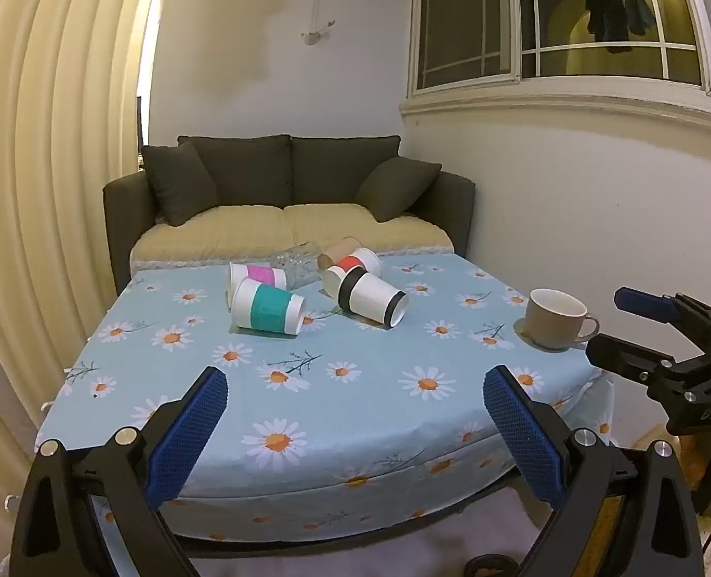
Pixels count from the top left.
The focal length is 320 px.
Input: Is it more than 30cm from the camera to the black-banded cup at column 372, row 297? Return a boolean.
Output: true
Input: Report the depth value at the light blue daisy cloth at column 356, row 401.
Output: Maybe 33.0cm.
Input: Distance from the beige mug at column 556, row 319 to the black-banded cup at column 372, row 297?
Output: approx 27.4cm
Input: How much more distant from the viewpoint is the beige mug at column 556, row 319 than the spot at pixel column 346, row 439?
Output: The beige mug at column 556, row 319 sits 11.4cm further back.
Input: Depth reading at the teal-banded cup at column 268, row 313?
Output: About 41.1cm from the camera.
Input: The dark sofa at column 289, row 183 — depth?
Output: Around 141.5cm.
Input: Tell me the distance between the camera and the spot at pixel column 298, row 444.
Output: I'd estimate 26.9cm.
